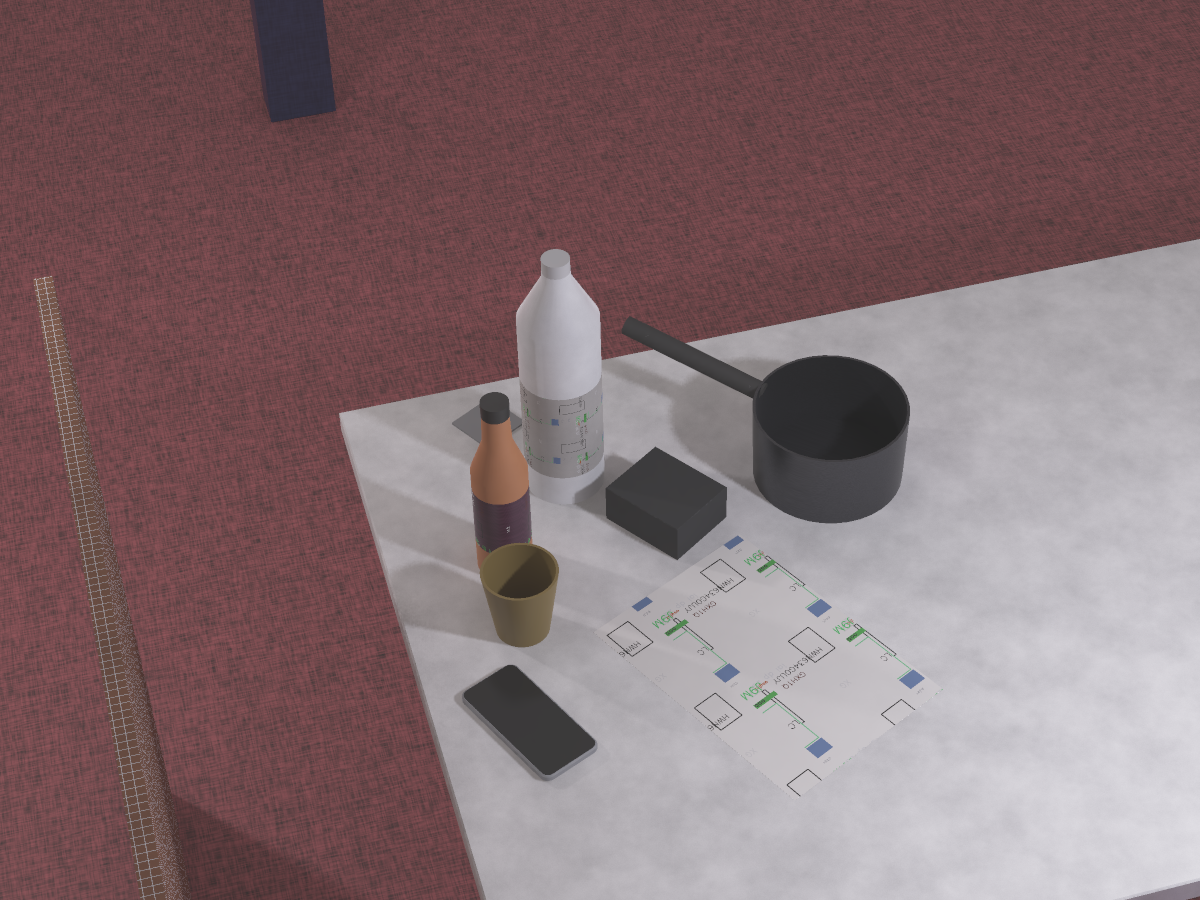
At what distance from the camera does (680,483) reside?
2.619m

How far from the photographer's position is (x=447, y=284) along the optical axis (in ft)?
12.758

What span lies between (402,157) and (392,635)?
1088 millimetres

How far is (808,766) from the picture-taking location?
7.861 feet

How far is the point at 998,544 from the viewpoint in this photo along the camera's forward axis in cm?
260.8

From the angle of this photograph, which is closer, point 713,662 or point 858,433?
point 713,662

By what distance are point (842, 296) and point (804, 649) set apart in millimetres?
1423

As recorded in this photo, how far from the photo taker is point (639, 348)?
3767 millimetres

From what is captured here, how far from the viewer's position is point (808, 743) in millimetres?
2417

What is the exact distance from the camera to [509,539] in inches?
100.11

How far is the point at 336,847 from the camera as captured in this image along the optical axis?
3090mm

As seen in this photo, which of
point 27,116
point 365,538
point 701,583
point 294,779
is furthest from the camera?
point 27,116

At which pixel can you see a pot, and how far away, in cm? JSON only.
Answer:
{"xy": [813, 426], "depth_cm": 274.2}

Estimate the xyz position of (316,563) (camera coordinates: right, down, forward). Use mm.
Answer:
(-402, 161, 3450)

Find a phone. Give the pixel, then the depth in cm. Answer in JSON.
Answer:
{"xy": [529, 722], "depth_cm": 243.4}

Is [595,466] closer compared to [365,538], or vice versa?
[595,466]

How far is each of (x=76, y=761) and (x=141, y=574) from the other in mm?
339

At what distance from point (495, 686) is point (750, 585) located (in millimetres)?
300

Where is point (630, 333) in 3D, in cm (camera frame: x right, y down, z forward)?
(3.4, -12.9, 269.4)
